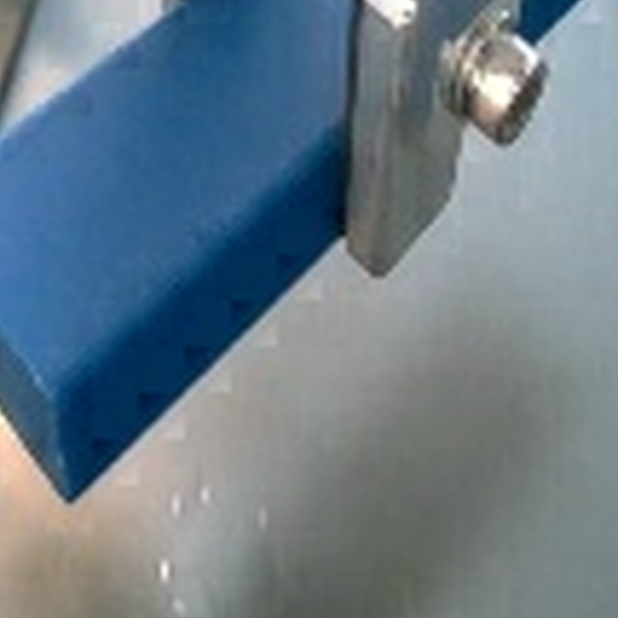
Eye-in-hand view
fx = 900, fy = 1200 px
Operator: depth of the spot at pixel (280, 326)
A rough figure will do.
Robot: 24 cm
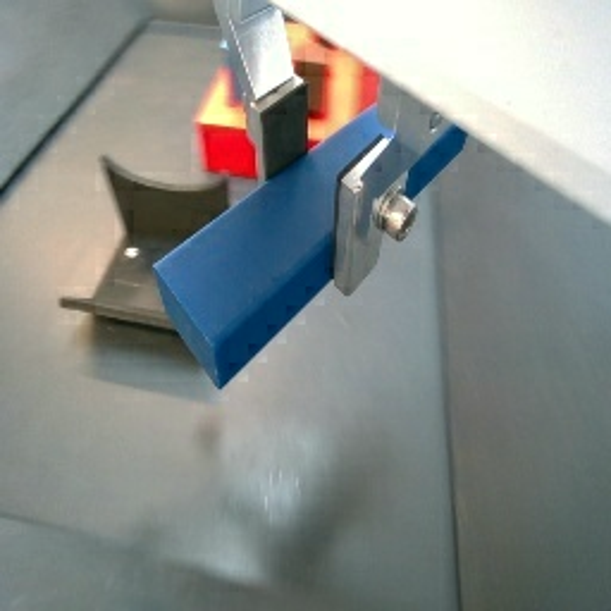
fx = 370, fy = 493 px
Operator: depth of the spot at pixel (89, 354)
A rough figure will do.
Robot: 32 cm
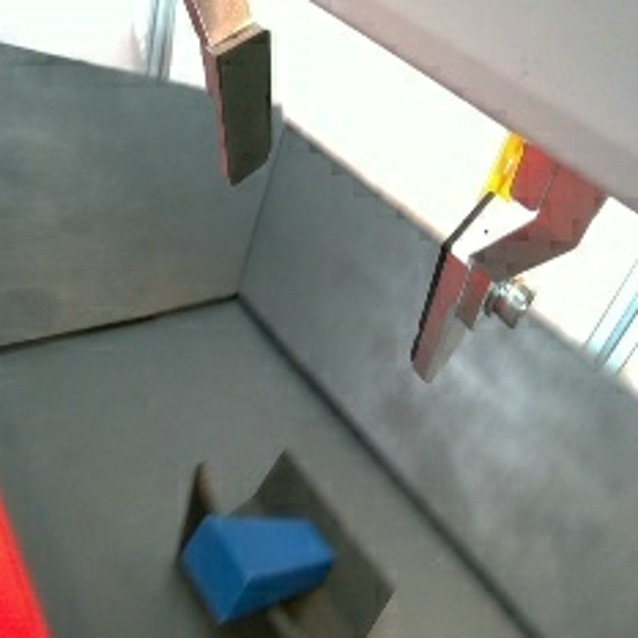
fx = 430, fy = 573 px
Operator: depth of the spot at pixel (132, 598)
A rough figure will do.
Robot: 27 cm
